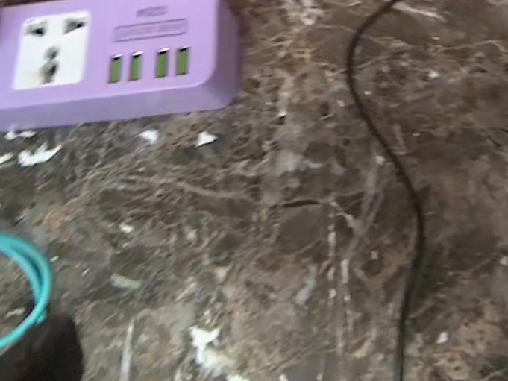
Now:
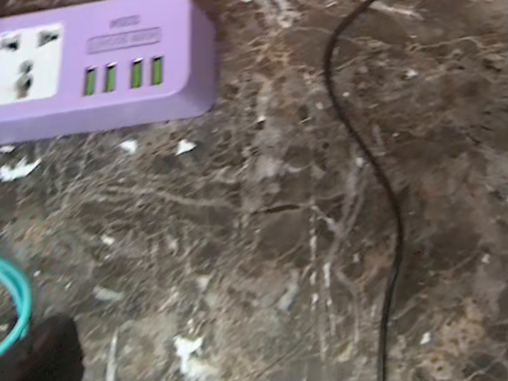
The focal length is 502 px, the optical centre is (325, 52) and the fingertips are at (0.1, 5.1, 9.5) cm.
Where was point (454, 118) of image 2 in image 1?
[475, 120]
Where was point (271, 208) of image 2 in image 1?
[291, 202]
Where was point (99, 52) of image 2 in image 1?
[125, 41]
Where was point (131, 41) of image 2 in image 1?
[157, 31]
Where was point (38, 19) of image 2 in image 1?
[65, 6]
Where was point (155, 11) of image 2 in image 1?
[182, 3]
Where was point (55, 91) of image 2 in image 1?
[80, 78]
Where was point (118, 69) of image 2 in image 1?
[143, 59]
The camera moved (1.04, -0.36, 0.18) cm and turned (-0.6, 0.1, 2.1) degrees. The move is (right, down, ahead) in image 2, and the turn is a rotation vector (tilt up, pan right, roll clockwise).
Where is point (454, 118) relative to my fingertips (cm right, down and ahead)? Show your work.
In image 1: (475, 120)
Lens distortion: small
Corrected for the turn = (475, 120) rotated by (0.6, -0.1, -2.1) degrees = (476, 109)
Parallax in x = 476 - 454 = 22 px
Pixels from centre = 476 - 325 = 151 px
Depth = (focal length · move right - pixels from centre · move ahead) / parallax = (502 · 1.04 - 151 · 0.18) / 22 = (522.08 - 27.18) / 22 = 494.9 / 22 = 22.5 cm
Right of the camera ≈ 5.8 cm
Down from the camera ≈ 2.7 cm
From the fingertips = (right, down, depth) - fingertips = (5.8, 2.7, 22.5) - (0.1, 5.1, 9.5) = (5.7, -2.4, 13.0) cm
Is that point where the fingertips would close? no
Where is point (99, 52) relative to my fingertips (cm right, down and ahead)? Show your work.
In image 1: (125, 41)
Lens distortion: small
Corrected for the turn = (125, 41) rotated by (0.6, -0.1, -2.1) degrees = (124, 43)
Parallax in x = 124 - 99 = 25 px
Pixels from centre = 124 - 325 = -201 px
Depth = (focal length · move right - pixels from centre · move ahead) / parallax = (502 · 1.04 - (-201) · 0.18) / 25 = (522.08 - (-36.18)) / 25 = 558.26 / 25 = 22.3 cm
Right of the camera = (x - centre x) · depth / focal length = (99 - 325) · 22.3 / 502 = -10.0 cm
Down from the camera = (y - centre y) · depth / focal length = (52 - 52) · 22.3 / 502 = 0.0 cm
From the fingertips = (right, down, depth) - fingertips = (-10.0, 0.0, 22.3) - (0.1, 5.1, 9.5) = (-10.1, -5.1, 12.8) cm
Is that point where the fingertips would close? no
